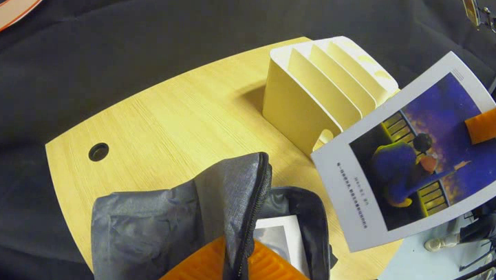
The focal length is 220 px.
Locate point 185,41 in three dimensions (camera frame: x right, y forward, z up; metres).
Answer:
(-0.165, 0.531, 0.308)

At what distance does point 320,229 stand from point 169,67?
23.00 inches

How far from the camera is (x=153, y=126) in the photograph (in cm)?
49.6

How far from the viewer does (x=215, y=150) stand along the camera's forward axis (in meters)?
0.472

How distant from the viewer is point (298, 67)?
467 millimetres

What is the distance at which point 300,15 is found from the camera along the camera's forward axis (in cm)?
70.2

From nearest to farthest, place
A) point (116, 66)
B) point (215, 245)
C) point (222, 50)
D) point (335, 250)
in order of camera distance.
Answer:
point (215, 245)
point (335, 250)
point (116, 66)
point (222, 50)

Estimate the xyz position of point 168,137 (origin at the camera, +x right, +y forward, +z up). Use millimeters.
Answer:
(-182, 480, 8)

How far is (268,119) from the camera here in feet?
1.802

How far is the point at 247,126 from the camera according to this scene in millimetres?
530

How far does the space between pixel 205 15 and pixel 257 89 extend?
0.283 meters

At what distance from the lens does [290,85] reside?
42.0 centimetres

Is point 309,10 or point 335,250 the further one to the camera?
point 309,10

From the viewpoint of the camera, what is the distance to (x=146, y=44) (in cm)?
45.4

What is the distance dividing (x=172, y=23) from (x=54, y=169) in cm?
50.6

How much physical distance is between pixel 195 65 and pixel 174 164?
381 mm

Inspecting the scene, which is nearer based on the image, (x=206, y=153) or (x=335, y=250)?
(x=335, y=250)
